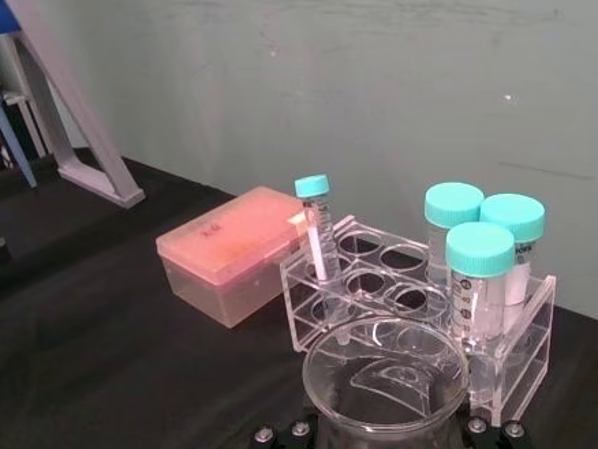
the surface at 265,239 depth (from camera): 43 centimeters
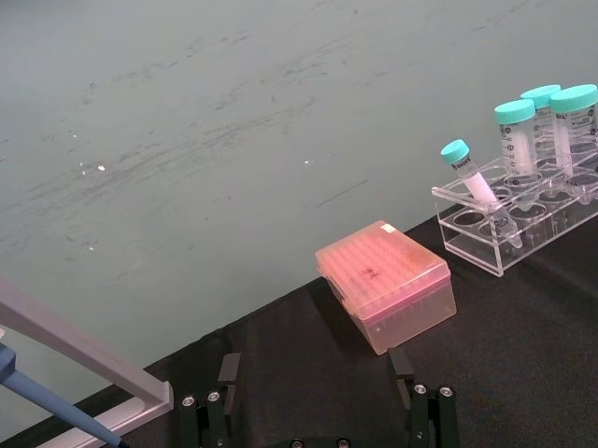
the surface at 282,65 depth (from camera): 63 centimeters
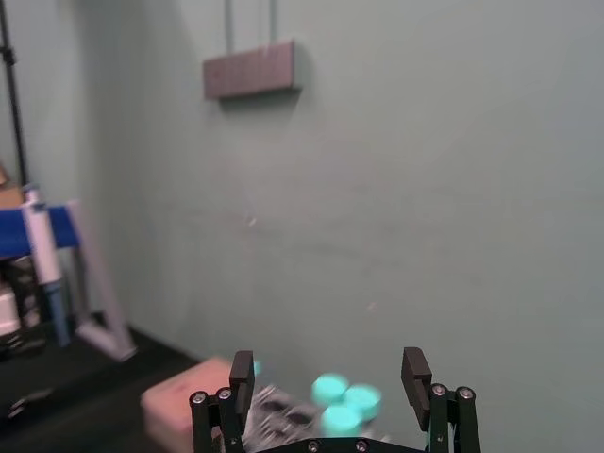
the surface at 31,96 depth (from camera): 151 centimeters
